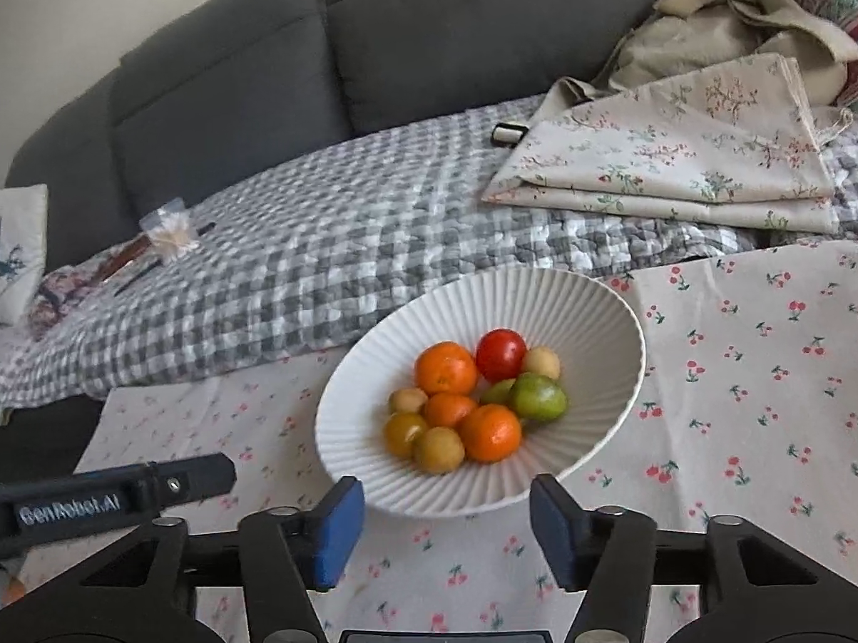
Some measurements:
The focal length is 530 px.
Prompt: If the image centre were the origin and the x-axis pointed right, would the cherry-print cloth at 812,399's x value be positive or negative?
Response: Positive.

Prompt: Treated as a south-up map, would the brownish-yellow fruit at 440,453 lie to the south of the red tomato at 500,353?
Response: No.

